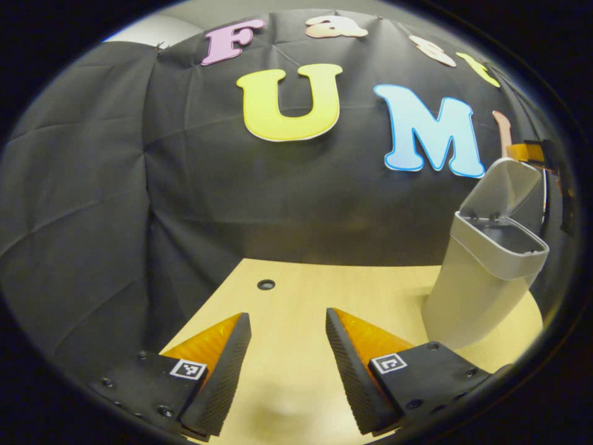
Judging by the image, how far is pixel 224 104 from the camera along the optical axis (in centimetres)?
56.9

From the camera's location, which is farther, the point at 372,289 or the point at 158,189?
the point at 158,189

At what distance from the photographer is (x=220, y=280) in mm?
804

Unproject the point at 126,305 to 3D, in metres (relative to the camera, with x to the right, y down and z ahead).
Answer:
(-0.710, 0.392, 0.527)

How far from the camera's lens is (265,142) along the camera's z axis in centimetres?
59.3

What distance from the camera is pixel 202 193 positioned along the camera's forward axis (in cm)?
69.2

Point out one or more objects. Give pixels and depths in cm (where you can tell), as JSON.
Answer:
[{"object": "light grey desktop bin", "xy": [474, 278]}, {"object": "wooden table", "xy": [306, 297], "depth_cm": 55.1}]

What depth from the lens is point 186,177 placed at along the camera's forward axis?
2.238 ft

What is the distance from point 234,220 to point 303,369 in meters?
0.588

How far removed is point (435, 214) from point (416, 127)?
33.2 cm

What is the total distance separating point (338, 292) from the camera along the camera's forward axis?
0.570 metres

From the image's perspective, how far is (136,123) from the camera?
0.565m

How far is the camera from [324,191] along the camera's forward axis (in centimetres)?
61.1

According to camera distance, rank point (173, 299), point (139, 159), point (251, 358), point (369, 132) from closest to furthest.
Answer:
point (251, 358)
point (369, 132)
point (139, 159)
point (173, 299)

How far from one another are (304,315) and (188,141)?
80.4cm

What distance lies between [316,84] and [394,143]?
33.1cm

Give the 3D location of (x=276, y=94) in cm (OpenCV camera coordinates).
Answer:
(-5.8, -48.5, 53.0)

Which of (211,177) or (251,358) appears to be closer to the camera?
(251,358)
